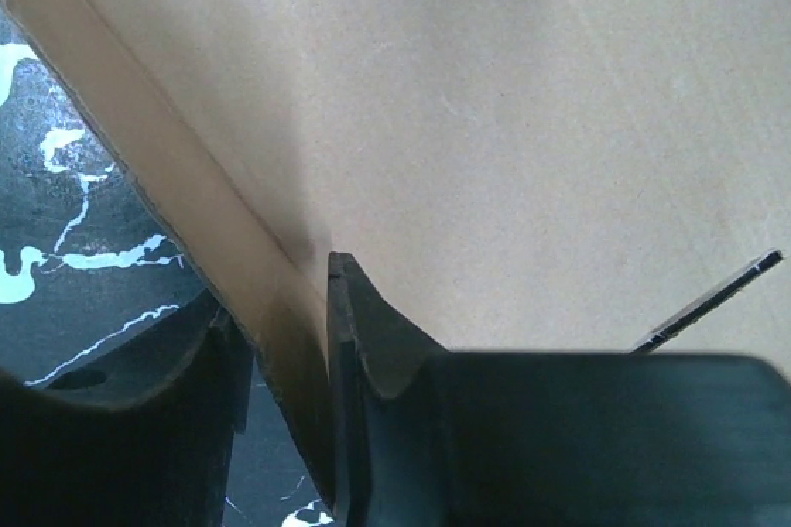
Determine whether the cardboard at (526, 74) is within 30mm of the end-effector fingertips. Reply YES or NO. NO
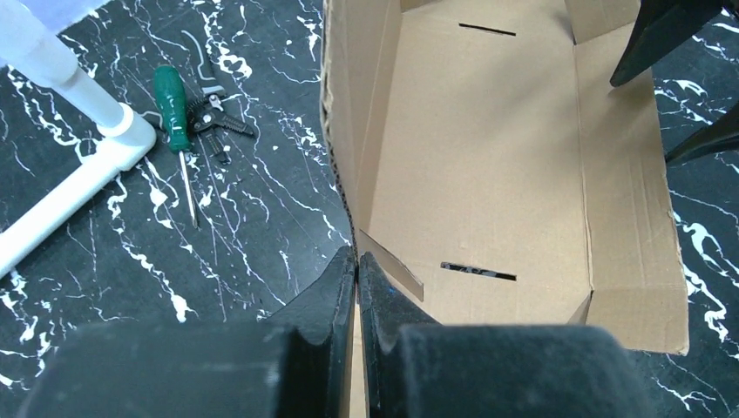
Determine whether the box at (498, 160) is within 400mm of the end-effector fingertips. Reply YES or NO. YES
